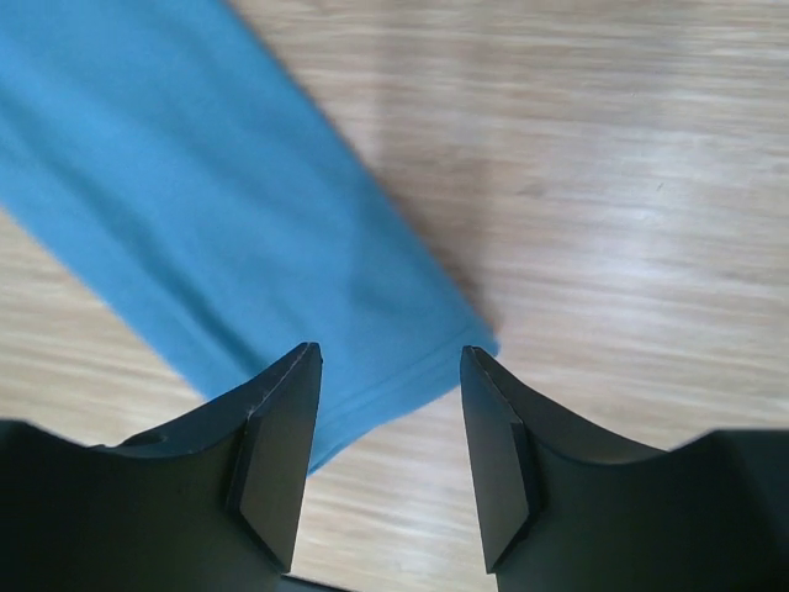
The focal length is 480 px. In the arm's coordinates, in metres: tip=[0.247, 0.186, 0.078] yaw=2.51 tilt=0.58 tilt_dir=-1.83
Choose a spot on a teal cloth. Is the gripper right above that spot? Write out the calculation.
Teal cloth: at (168, 160)
Where the gripper would land: (422, 293)
Error right in the picture ≈ -0.107 m
Error up in the picture ≈ 0.053 m
Picture right, in the arm's axes = (cos(yaw), sin(yaw)) = (cos(2.51), sin(2.51)) = (-0.807, 0.590)
Picture up, in the arm's axes = (-sin(yaw), cos(yaw)) = (-0.590, -0.807)
Move = error right × picture right + error up × picture up = -0.107 × (-0.807, 0.590) + 0.053 × (-0.590, -0.807) = (0.055, -0.106) m
Target = tip + move = (0.247, 0.186) + (0.055, -0.106) = (0.302, 0.080) m
Distance to move = √(0.055² + (-0.106)²) = 0.119 m
Lined up (within 0.02 m)? 0.119 ≥ 0.02, so no
